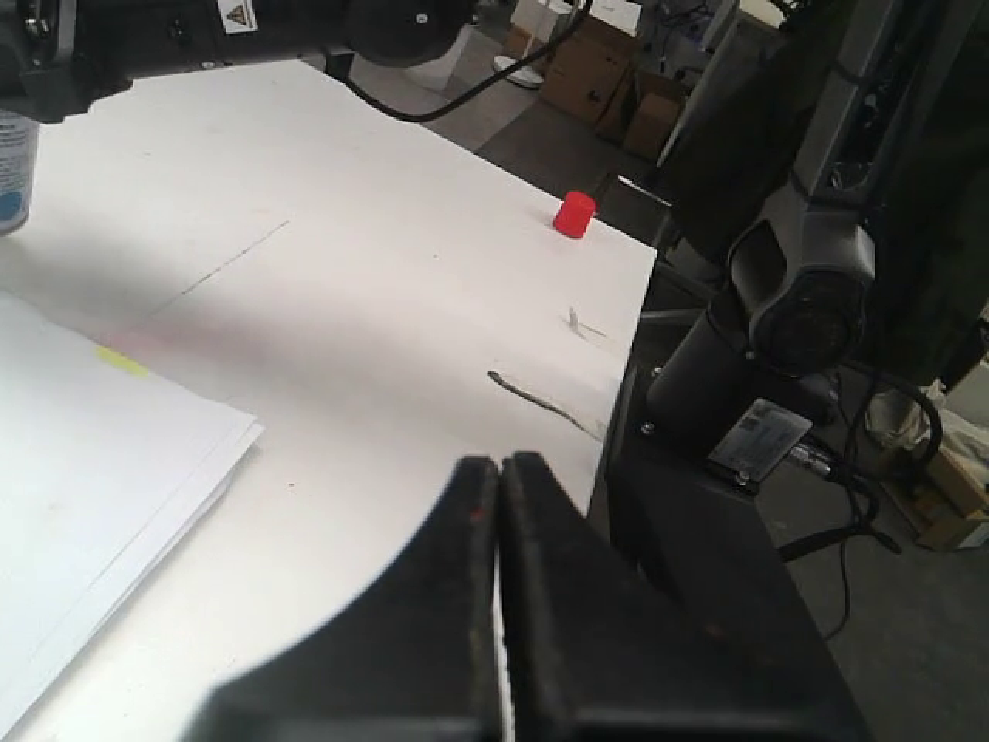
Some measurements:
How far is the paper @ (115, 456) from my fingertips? approx 32.2 cm
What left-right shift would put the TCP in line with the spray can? About 24.9 cm left.
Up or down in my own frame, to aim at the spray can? Direction: up.
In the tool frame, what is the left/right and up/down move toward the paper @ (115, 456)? You'd move 18.8 cm left and 11.7 cm down.
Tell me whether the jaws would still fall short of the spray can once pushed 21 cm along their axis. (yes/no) yes
